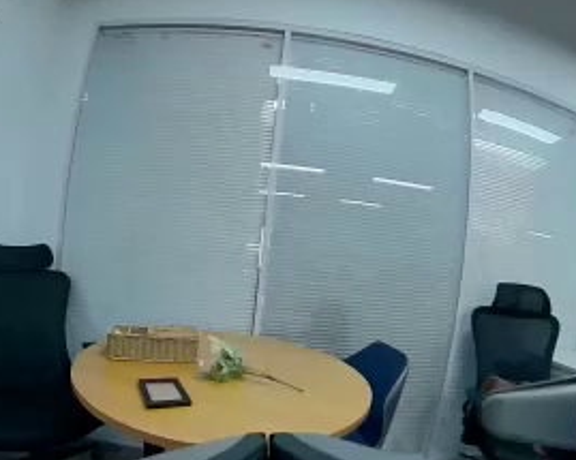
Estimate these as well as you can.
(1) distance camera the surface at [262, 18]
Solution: About 164 centimeters.
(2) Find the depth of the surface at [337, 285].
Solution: About 155 centimeters.
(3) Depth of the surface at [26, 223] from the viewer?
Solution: About 137 centimeters.
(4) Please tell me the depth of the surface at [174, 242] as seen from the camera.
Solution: About 149 centimeters.
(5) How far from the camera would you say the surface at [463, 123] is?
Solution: About 171 centimeters.
